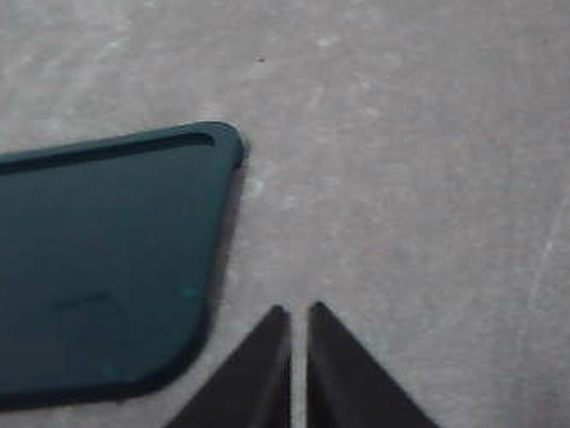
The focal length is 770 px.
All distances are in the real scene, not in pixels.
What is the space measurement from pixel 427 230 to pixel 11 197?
211 mm

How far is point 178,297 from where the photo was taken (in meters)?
0.30

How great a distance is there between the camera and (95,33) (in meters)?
0.54

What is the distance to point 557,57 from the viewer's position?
377mm

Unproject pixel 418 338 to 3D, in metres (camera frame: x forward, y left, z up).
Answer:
(0.267, -0.045, -0.042)

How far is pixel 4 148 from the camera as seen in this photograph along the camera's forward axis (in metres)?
0.44

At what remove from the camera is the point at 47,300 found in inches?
12.69

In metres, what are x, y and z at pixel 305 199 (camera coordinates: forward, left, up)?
(0.338, -0.009, 0.006)

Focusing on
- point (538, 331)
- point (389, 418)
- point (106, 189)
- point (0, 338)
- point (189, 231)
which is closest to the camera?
point (389, 418)

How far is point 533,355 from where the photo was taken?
250 millimetres

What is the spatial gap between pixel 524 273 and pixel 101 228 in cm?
18.5

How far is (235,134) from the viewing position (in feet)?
1.25

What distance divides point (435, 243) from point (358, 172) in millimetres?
60

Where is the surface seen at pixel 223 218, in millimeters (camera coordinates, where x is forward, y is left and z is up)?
(339, 27, -2)

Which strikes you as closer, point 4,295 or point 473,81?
point 4,295

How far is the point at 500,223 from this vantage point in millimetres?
298

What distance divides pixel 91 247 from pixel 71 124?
0.409 feet

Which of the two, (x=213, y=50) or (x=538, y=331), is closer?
(x=538, y=331)

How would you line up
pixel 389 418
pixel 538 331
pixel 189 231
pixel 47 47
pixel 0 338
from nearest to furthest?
pixel 389 418 → pixel 538 331 → pixel 0 338 → pixel 189 231 → pixel 47 47

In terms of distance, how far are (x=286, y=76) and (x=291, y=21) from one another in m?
0.07

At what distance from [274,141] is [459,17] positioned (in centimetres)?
14.0

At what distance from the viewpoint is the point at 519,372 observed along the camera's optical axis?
24.7 cm

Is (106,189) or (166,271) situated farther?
(106,189)
